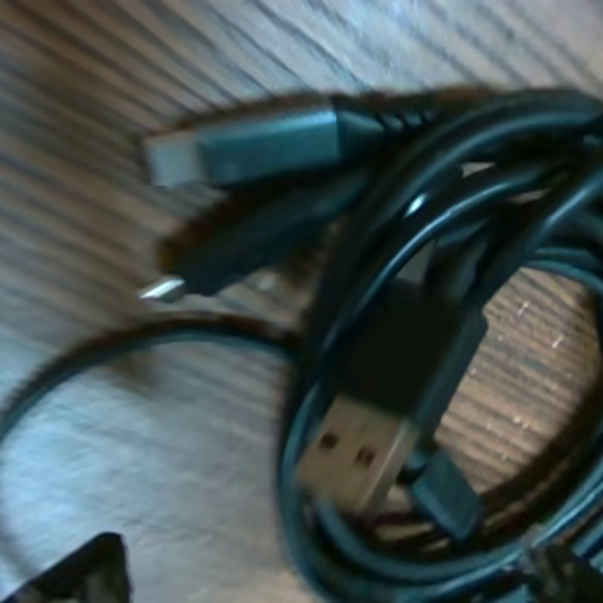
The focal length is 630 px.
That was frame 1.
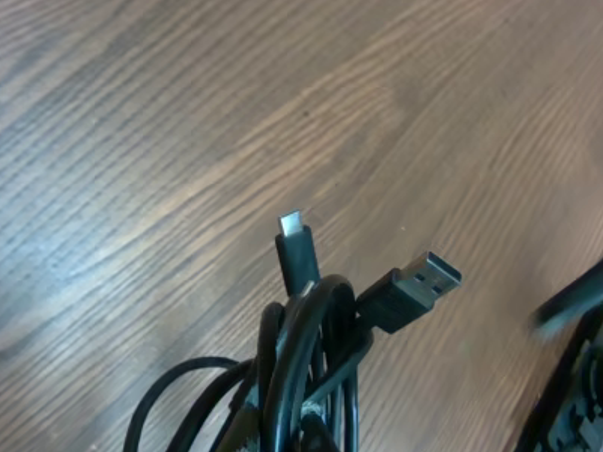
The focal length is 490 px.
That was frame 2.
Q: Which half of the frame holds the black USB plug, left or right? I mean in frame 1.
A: right
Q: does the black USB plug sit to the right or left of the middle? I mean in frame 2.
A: right
